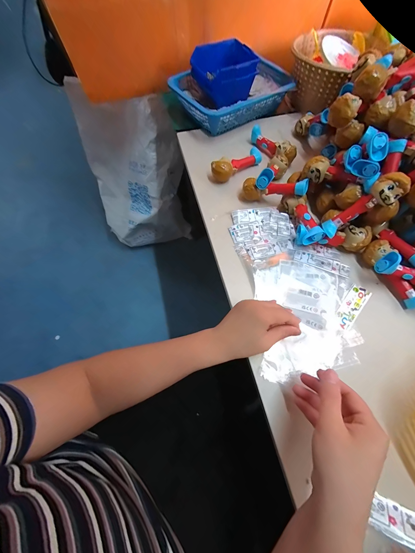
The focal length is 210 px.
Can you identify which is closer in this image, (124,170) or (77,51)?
(77,51)

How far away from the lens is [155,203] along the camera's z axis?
0.95 m

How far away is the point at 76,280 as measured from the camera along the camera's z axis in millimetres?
1606

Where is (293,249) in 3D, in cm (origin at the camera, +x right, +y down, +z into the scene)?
(16.6, -5.2, 40.8)

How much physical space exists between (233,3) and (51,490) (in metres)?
0.96

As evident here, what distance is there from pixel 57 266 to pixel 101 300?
15.38 inches

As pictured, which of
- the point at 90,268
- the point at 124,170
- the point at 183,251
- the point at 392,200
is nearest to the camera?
the point at 392,200

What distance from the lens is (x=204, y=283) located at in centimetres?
119.9

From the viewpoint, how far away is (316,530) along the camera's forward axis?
19.2 centimetres

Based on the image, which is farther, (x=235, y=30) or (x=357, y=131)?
(x=235, y=30)

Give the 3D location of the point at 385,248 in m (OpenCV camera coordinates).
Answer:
(0.300, -0.046, 0.358)

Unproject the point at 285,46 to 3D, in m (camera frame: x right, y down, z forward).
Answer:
(0.231, -0.684, 0.633)

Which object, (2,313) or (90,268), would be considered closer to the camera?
(2,313)

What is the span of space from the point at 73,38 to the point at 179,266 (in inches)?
37.26

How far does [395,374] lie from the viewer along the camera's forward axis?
1.063ft

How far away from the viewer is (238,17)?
1.822 feet

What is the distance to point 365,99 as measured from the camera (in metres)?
0.37

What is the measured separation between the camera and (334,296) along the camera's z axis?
0.37m

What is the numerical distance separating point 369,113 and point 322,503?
0.55 metres

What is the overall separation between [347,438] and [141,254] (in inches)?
54.58

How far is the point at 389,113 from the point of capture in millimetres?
355

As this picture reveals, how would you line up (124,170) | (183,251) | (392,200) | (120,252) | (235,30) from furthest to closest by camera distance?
(120,252) → (183,251) → (124,170) → (235,30) → (392,200)

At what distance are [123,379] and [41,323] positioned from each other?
156.0 cm
